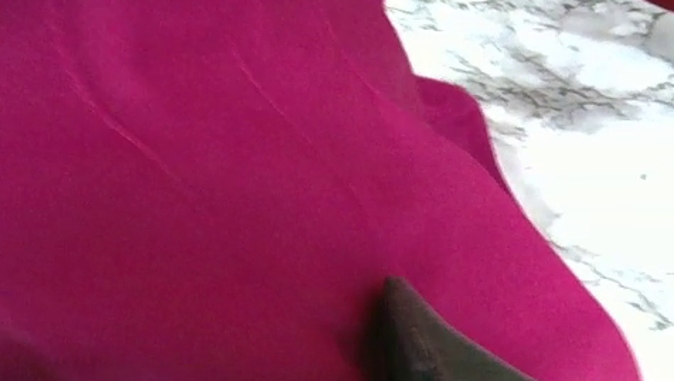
Q: I'd like to know which is nearer the camera: the surface at (623, 302) or the surface at (27, 210).
[1] the surface at (27, 210)
[2] the surface at (623, 302)
A: [1]
Q: What is the distance between the surface at (78, 74) and the surface at (27, 210), measured point to point?
[1] 35 mm
[2] 23 mm
[3] 79 mm
[4] 53 mm
A: [2]
Q: What's the range from the camera to the surface at (78, 74)?
[1] 100 mm
[2] 34 mm
[3] 20 mm
[4] 58 mm
A: [1]
Q: Can you tell me which is farther away, the surface at (649, 248) or the surface at (217, 40)?
[1] the surface at (217, 40)
[2] the surface at (649, 248)
A: [2]
Q: depth of the surface at (200, 356)
[1] 97 mm
[2] 147 mm
[3] 337 mm
[4] 223 mm
A: [1]
Q: How far off is the surface at (51, 272) from whoever took this picture?
[1] 91 mm
[2] 168 mm
[3] 313 mm
[4] 582 mm
A: [1]
